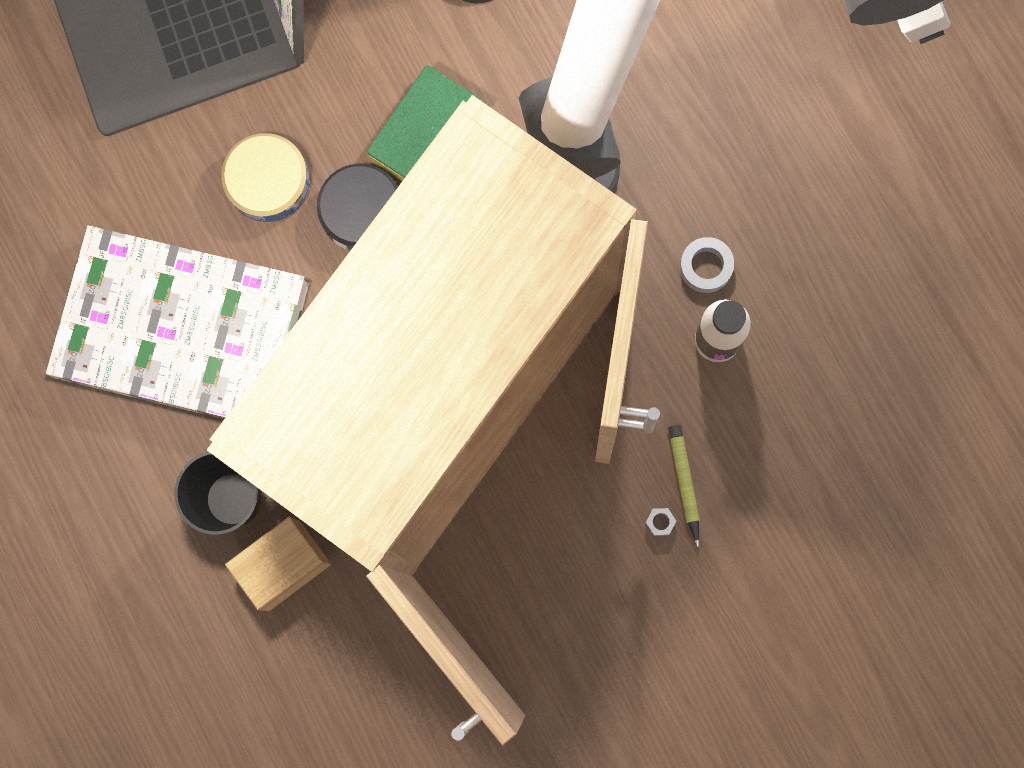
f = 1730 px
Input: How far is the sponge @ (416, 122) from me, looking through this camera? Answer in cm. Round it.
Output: about 172 cm
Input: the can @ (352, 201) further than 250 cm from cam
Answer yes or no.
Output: no
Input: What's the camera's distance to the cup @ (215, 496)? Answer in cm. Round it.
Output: about 171 cm
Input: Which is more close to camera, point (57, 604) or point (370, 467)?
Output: point (370, 467)
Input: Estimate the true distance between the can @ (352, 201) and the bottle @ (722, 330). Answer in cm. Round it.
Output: about 39 cm
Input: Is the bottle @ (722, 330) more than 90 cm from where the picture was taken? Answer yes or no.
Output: yes
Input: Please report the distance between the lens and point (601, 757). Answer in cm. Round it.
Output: about 166 cm
